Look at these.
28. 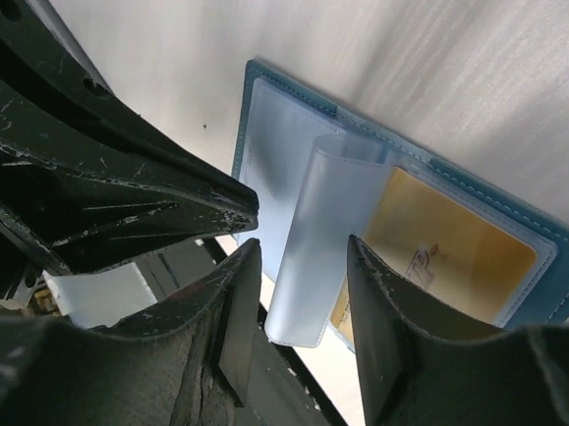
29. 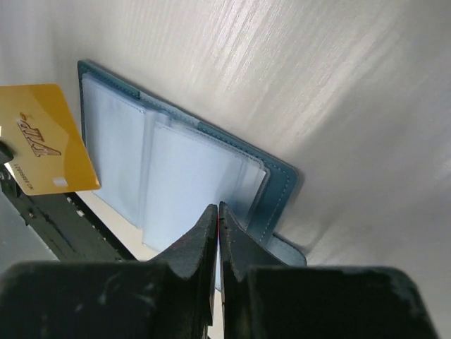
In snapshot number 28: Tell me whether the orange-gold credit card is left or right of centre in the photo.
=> Right.
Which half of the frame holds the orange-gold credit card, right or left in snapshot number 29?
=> Left.
